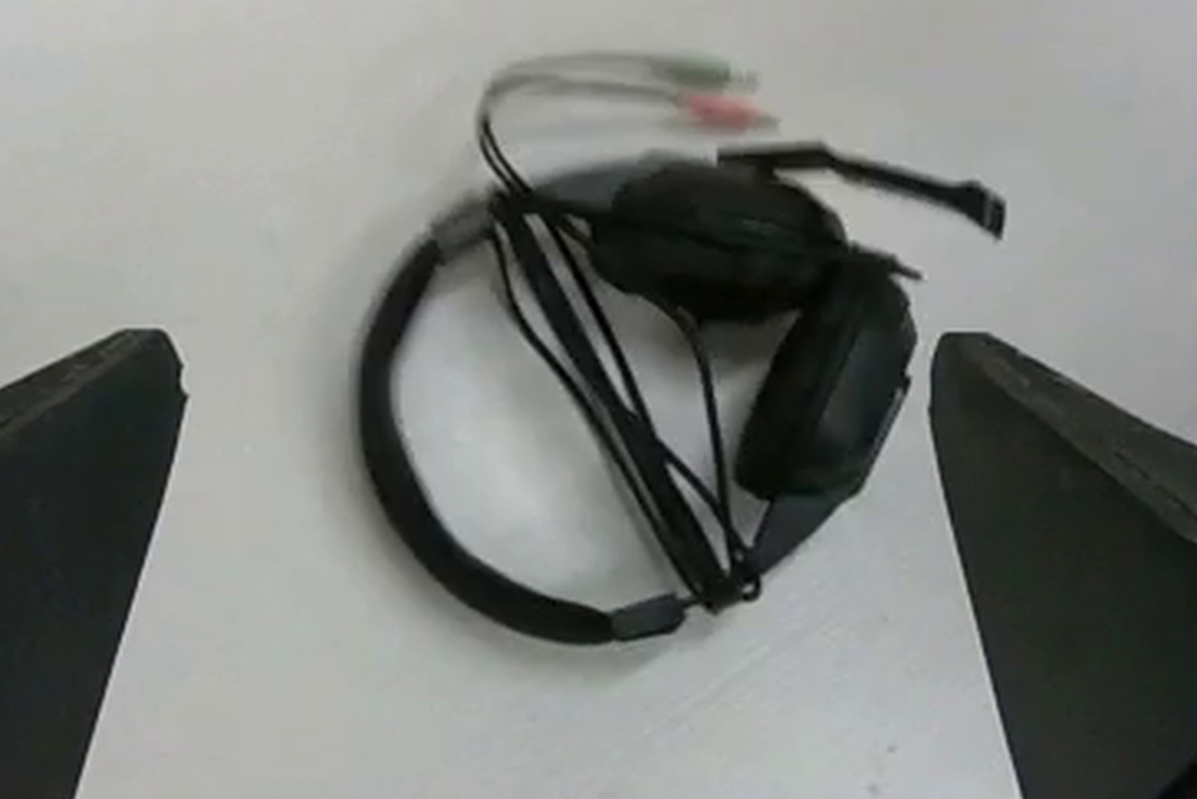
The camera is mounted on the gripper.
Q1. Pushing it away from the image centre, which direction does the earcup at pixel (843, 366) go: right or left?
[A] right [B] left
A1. [A]

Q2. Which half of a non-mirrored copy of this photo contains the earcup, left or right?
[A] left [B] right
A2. [B]

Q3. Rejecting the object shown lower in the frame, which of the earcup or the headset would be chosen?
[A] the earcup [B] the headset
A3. [B]

